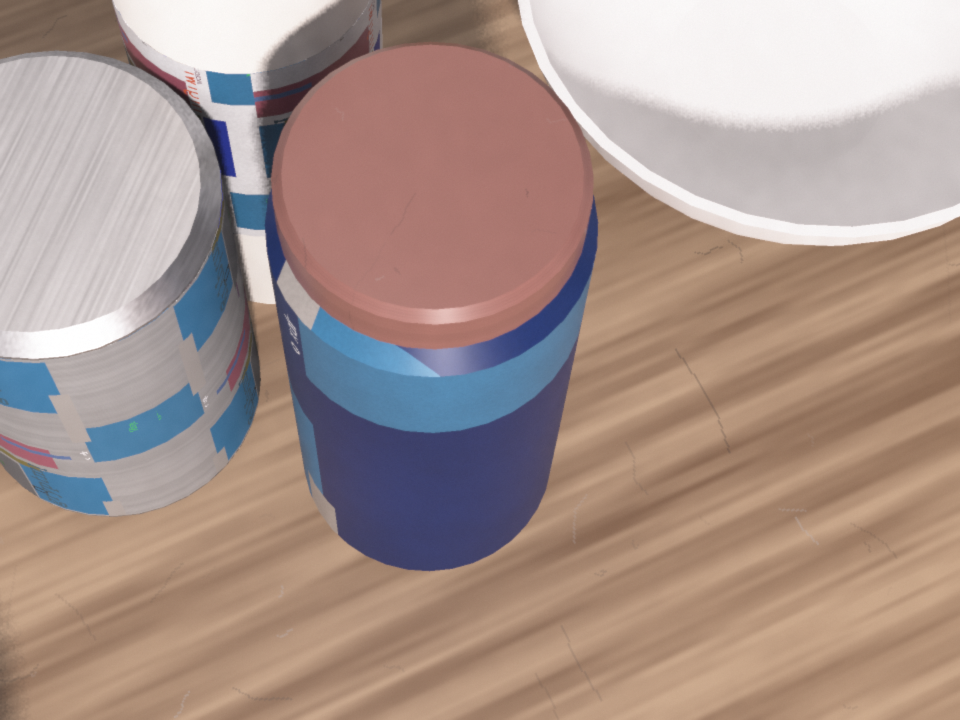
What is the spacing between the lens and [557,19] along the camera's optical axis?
482 mm

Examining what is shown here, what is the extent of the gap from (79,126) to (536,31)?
0.442ft

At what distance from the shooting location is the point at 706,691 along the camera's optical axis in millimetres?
437

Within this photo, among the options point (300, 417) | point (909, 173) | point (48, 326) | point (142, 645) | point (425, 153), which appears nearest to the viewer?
point (425, 153)

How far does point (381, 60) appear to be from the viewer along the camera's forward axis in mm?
329

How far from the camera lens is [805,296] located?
483mm

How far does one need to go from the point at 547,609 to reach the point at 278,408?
0.294 ft

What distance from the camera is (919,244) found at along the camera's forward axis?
49.0 centimetres

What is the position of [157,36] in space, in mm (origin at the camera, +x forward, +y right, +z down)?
(366, -68, -68)

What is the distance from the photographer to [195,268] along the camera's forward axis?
0.361 meters

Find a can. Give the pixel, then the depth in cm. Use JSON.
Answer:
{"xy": [115, 290], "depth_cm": 35.5}

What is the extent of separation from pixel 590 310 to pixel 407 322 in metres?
0.175

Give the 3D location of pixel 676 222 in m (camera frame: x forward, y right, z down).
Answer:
(0.490, 0.056, -0.039)

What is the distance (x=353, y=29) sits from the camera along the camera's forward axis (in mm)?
378

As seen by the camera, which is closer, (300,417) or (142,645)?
(300,417)

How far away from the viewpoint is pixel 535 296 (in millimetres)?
315

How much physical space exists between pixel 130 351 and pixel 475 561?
0.120 m

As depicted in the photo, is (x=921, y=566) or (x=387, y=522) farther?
(x=921, y=566)
